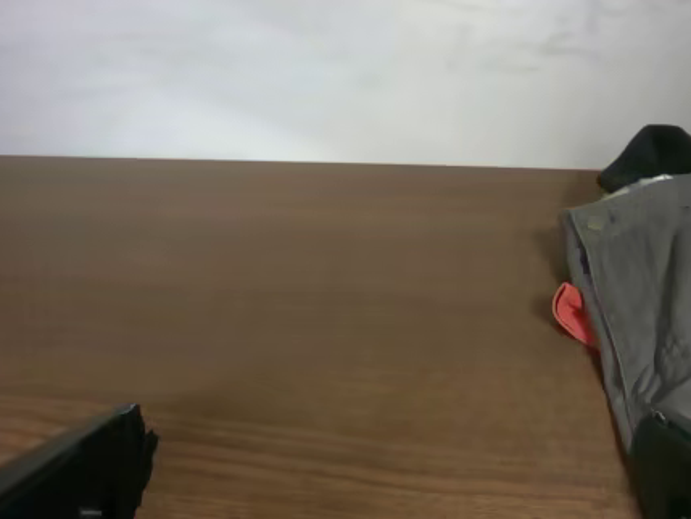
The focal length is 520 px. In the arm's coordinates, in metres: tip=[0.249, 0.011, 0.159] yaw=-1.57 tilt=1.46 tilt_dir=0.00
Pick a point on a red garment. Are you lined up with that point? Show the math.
Red garment: at (574, 315)
Where the gripper would land if it went straight down: below the image
Gap right in the image ≈ 0.126 m
Gap up in the image ≈ 0.227 m
Image right, in the arm's axes = (cos(yaw), sin(yaw)) = (cos(-1.57), sin(-1.57)) = (0.001, -1.000)
Image up, in the arm's axes = (-sin(yaw), cos(yaw)) = (1.000, 0.001)
Move = gap right × image right + gap up × image up = 0.126 × (0.001, -1.000) + 0.227 × (1.000, 0.001) = (0.227, -0.126) m
Target = tip + move = (0.249, 0.011) + (0.227, -0.126) = (0.476, -0.115) m
Distance to move = √(0.227² + (-0.126)²) = 0.260 m
Lined up (within 0.02 m)? 0.260 ≥ 0.02, so no
